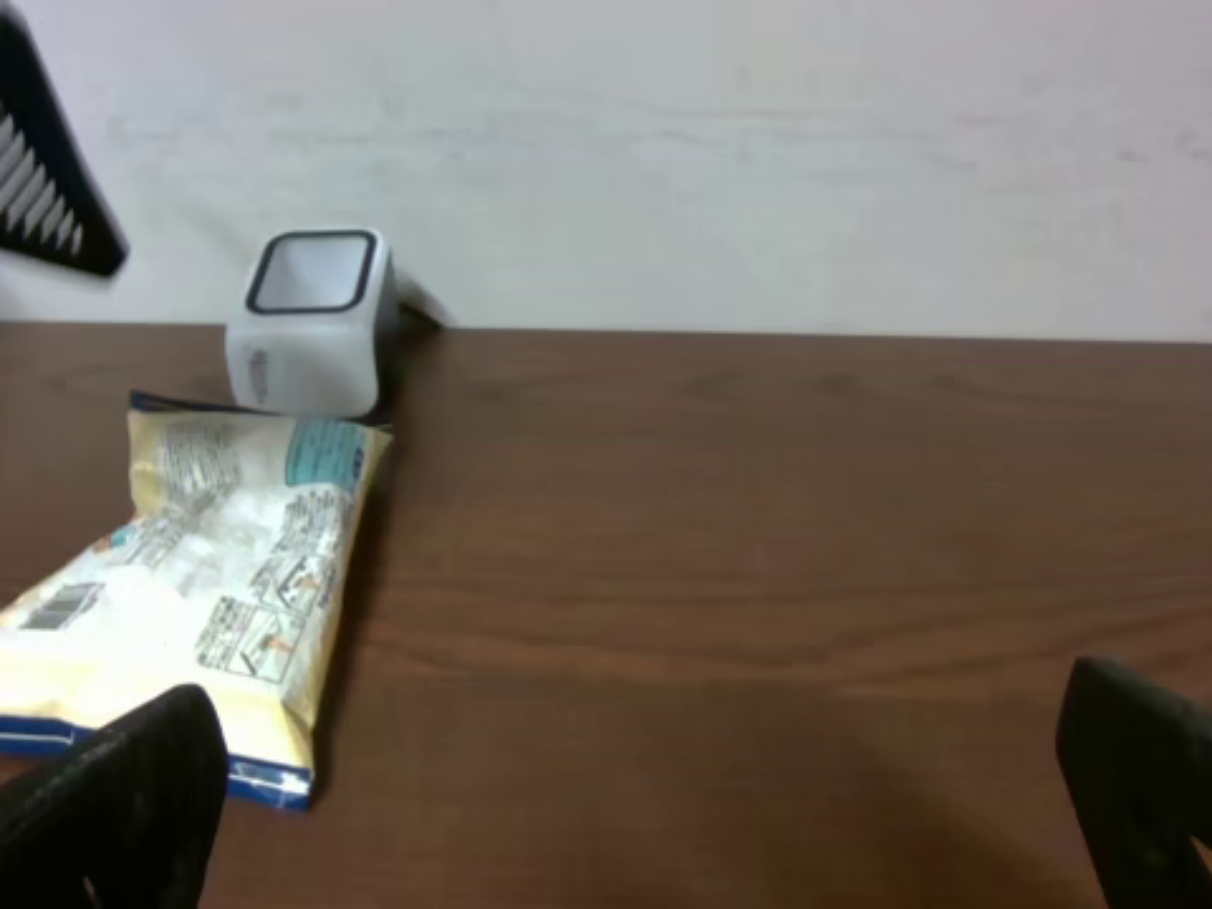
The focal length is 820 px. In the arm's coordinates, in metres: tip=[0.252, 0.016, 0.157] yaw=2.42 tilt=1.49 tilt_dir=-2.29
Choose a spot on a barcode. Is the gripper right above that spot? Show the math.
Barcode: at (51, 617)
Going straight down, the gripper lands: below the picture
Gap right in the picture ≈ -0.210 m
Gap up in the picture ≈ 0.160 m
Picture right, in the arm's axes = (cos(yaw), sin(yaw)) = (cos(2.42), sin(2.42)) = (-0.751, 0.661)
Picture up, in the arm's axes = (-sin(yaw), cos(yaw)) = (-0.661, -0.751)
Move = gap right * picture right + gap up * picture up = -0.210 * (-0.751, 0.661) + 0.160 * (-0.661, -0.751) = (0.052, -0.259) m
New position = tip + move = (0.252, 0.016) + (0.052, -0.259) = (0.304, -0.243) m
Length of the move = sqrt(0.052^2 + (-0.259)^2) = 0.264 m
Lined up (within 0.02 m)? 0.264 >= 0.02, so no
